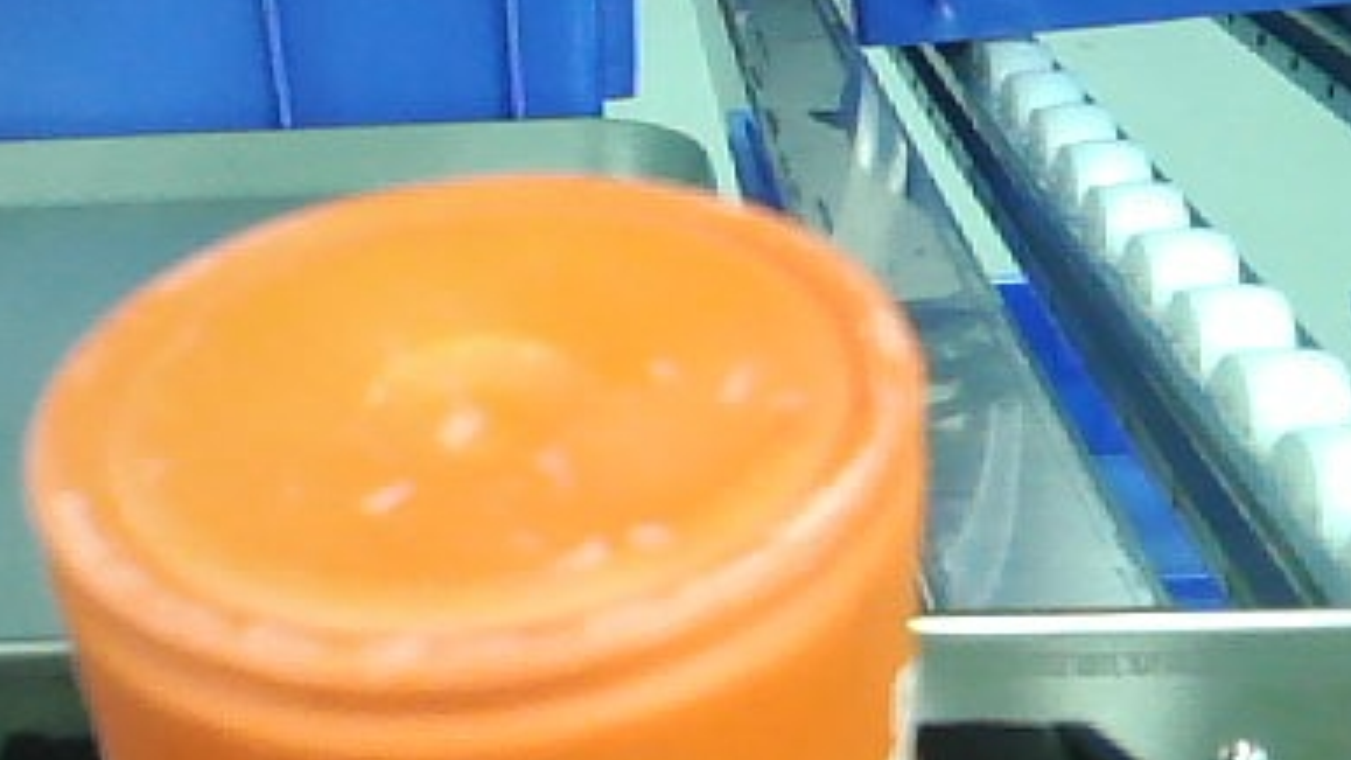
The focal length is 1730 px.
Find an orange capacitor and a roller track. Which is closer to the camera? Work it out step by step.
Orange capacitor: at (495, 642), depth ≈ 7.0 cm
Roller track: at (1230, 327), depth ≈ 39.9 cm
Compare the depths: 7.0 < 39.9
Closer: orange capacitor
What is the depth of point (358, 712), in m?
0.07
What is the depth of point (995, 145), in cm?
55.1
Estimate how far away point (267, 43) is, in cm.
48.4
